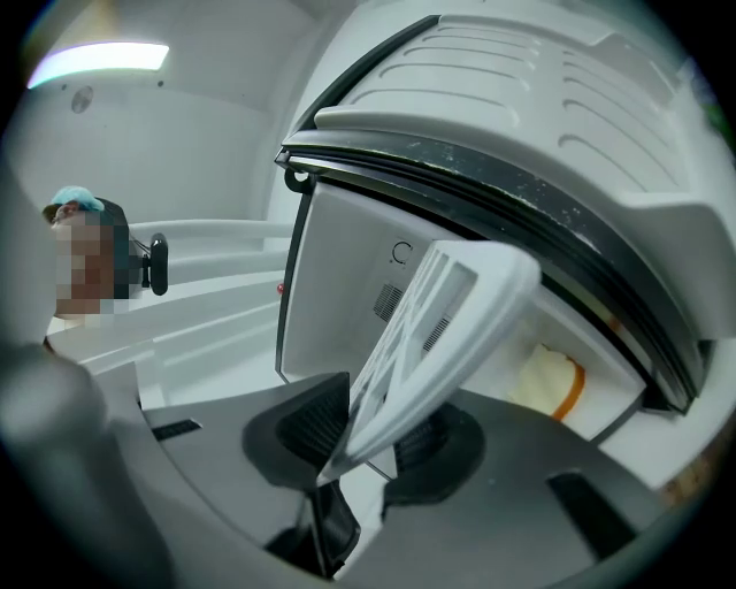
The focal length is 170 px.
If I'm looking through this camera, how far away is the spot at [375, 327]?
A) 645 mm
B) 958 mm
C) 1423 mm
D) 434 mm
D)
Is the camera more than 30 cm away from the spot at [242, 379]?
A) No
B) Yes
B)
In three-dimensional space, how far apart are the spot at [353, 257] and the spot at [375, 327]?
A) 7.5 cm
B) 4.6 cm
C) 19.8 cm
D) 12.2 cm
C)
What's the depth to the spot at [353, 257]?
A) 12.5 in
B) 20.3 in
A)
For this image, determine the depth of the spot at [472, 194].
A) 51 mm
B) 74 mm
B)
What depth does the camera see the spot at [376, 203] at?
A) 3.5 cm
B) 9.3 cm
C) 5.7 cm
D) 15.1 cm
D)
